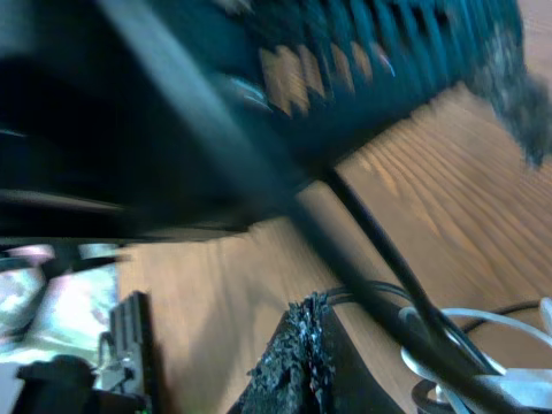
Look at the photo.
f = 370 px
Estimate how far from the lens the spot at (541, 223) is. Around 33.6 centimetres
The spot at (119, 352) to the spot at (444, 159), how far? Around 49.7 centimetres
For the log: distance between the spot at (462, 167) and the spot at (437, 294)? Around 15.6 centimetres
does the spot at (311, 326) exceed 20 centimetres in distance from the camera Nope
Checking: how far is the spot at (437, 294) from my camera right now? Around 35.3 centimetres
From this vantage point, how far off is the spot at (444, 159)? Around 43.6 centimetres
